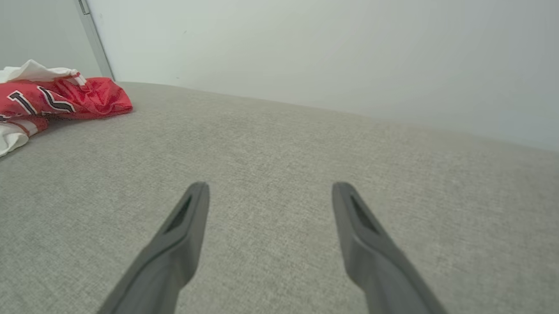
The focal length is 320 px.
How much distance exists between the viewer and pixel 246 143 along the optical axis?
0.30 meters

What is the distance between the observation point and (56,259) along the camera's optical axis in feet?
0.60

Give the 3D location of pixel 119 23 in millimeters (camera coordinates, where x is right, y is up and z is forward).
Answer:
(-409, 340, 786)

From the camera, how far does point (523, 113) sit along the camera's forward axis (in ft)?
1.45

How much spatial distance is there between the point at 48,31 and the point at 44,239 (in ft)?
2.56

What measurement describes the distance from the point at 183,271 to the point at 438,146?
26.8cm

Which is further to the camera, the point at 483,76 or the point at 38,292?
the point at 483,76

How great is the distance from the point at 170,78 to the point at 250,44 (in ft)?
0.91

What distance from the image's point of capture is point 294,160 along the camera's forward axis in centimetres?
26.7

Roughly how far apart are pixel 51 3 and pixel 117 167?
0.74 m

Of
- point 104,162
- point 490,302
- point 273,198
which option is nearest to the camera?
point 490,302

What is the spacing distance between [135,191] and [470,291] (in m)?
0.23

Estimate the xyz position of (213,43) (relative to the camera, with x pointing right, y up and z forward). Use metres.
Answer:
(-0.139, 0.239, 0.662)

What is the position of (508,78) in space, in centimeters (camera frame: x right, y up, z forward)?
(31.1, 10.7, 43.2)

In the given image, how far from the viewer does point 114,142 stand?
1.024ft

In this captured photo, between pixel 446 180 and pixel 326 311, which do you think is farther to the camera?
pixel 446 180

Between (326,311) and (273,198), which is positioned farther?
(273,198)

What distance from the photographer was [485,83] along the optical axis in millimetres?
449

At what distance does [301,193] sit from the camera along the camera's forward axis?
22.6cm

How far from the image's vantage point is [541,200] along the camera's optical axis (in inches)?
8.31

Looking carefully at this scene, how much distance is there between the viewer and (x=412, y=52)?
1.571 feet

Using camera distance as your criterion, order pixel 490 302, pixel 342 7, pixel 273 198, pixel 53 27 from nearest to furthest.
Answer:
pixel 490 302
pixel 273 198
pixel 342 7
pixel 53 27

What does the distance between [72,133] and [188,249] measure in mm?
338
